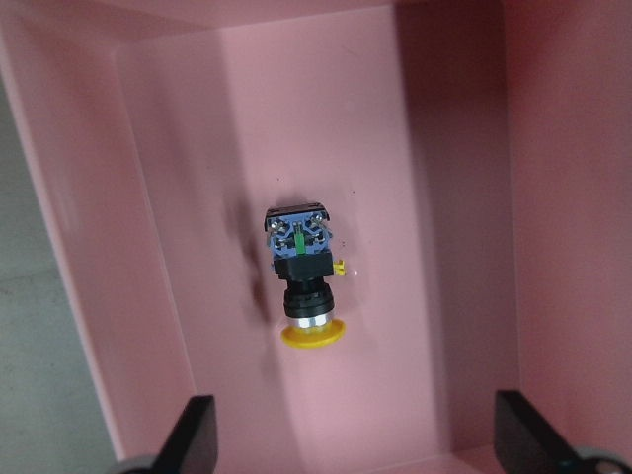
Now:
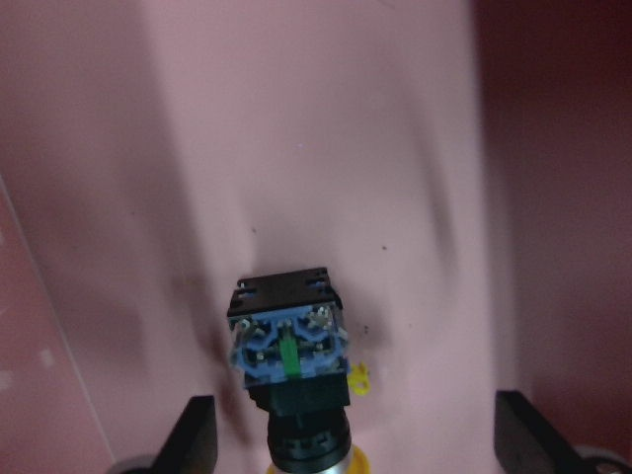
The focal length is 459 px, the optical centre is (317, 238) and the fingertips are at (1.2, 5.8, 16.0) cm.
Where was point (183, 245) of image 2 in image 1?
[236, 187]
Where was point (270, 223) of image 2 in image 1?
[287, 176]
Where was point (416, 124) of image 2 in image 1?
[371, 120]
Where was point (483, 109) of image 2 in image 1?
[408, 110]
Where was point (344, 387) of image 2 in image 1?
[331, 261]
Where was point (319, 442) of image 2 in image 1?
[315, 298]
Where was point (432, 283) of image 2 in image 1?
[382, 216]
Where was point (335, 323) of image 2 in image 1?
[326, 226]
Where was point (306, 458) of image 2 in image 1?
[307, 307]
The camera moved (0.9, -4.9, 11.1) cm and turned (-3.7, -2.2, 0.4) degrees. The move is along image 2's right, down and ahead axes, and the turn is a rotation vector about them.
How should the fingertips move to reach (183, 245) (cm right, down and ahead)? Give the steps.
In image 1: (236, 187)
Lens distortion: small
Without the rotation = (236, 187) rotated by (3.7, 2.2, -0.4) degrees = (253, 158)
Shift in y = 158 - 245 = -87 px
Pixels from centre = 158 - 238 = -80 px
Depth = (focal length × move down - pixels from centre × move ahead) / shift = (459 × (-4.9) - (-80) × 11.1) / (-87) = (-2249.1 - (-888)) / (-87) = -1361.1 / (-87) = 15.6 cm
Right of the camera = (x - centre x) × depth / focal length = (183 - 317) × 15.6 / 459 = -4.6 cm
Down from the camera = (y - centre y) × depth / focal length = (245 - 238) × 15.6 / 459 = 0.2 cm
From the fingertips = (right, down, depth) - fingertips = (-4.6, 0.2, 15.6) - (1.2, 5.8, 16.0) = (-5.8, -5.6, -0.4) cm
Would closing now pinch that exact spot? no
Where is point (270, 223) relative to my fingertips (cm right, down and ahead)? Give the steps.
In image 1: (287, 176)
Lens distortion: small
Without the rotation = (287, 176) rotated by (3.7, 2.2, -0.4) degrees = (304, 146)
Shift in y = 146 - 223 = -77 px
Pixels from centre = 146 - 238 = -92 px
Depth = (focal length × move down - pixels from centre × move ahead) / shift = (459 × (-4.9) - (-92) × 11.1) / (-77) = (-2249.1 - (-1021.2)) / (-77) = -1227.9 / (-77) = 15.9 cm
Right of the camera = (x - centre x) × depth / focal length = (270 - 317) × 15.9 / 459 = -1.6 cm
Down from the camera = (y - centre y) × depth / focal length = (223 - 238) × 15.9 / 459 = -0.5 cm
From the fingertips = (right, down, depth) - fingertips = (-1.6, -0.5, 15.9) - (1.2, 5.8, 16.0) = (-2.8, -6.3, -0.1) cm
Would closing now pinch that exact spot? no
